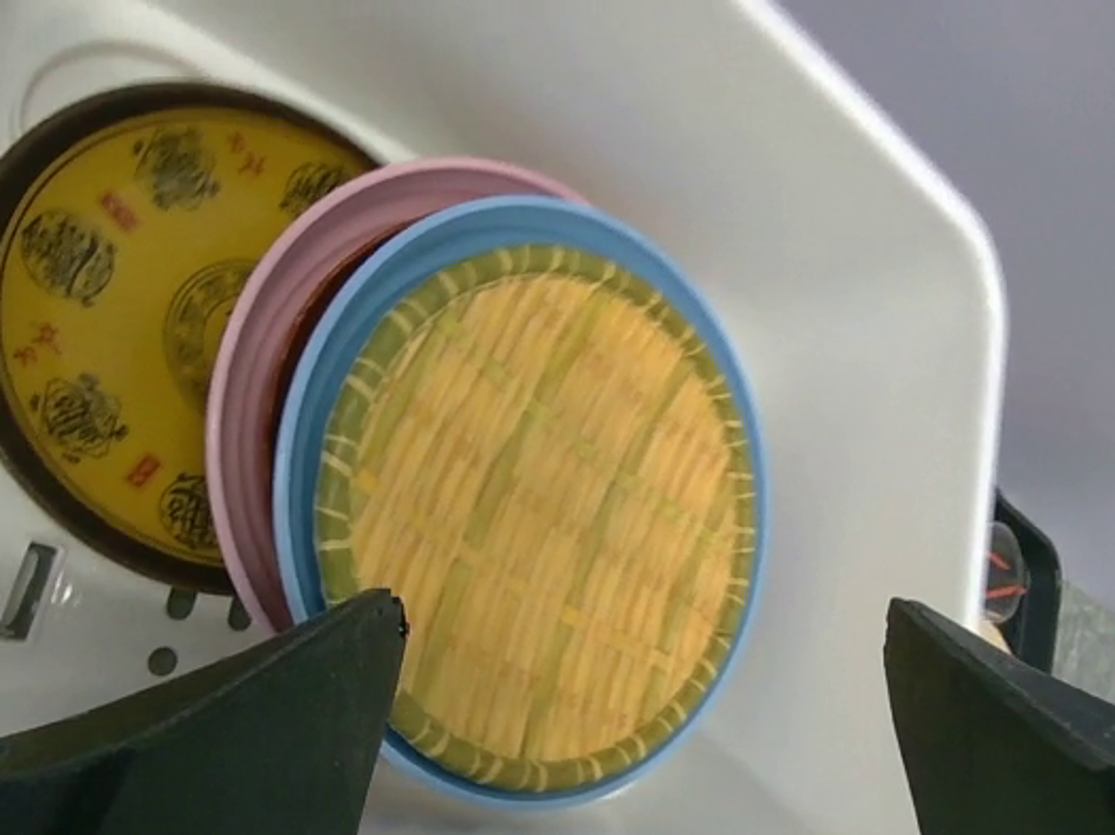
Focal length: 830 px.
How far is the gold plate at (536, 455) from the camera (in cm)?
26.6
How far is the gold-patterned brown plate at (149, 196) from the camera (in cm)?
23.4
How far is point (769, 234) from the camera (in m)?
0.345
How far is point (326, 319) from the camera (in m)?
0.213
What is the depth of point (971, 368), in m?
0.335
